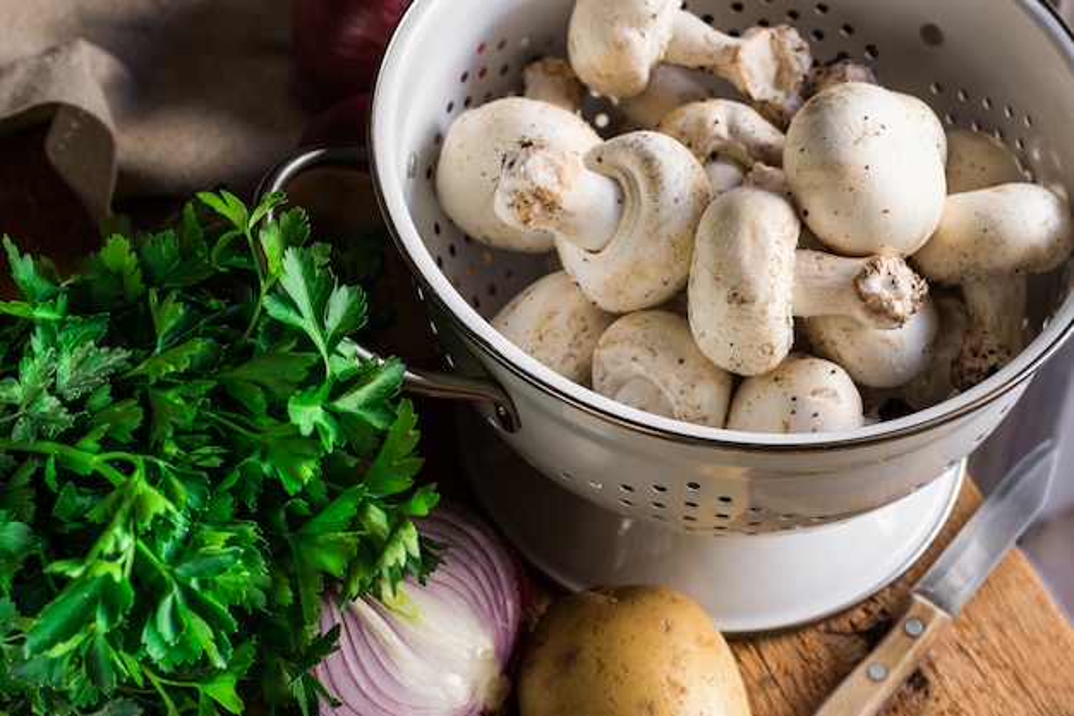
Quick one: depth of the colander handle at pixel (412, 376) (m)? Tell me briefly.
Measured from the camera, the colander handle at pixel (412, 376) is 0.531 meters away.
I'd like the distance from the camera to the mushroom stem at pixel (747, 60). I need it in m. Tell me briefly.
The range from the camera to the mushroom stem at pixel (747, 60) is 0.594 meters.
So how far away from us is the white button mushroom at pixel (779, 282) in this picture (m)? Tell me briefly.
The white button mushroom at pixel (779, 282) is at a depth of 0.526 meters.
What distance is pixel (769, 467) from the camera at (m)? Tell me briefly.
Pixel (769, 467) is at a depth of 0.518 meters.
If I'm looking through this camera, how far away is pixel (846, 481) (m)? Tell me briefly.
Pixel (846, 481) appears at a camera distance of 0.533 meters.
what is distance of pixel (1021, 244) to the camera
I need it in m. Tell me briefly.
Looking through the camera, pixel (1021, 244) is about 0.553 meters away.
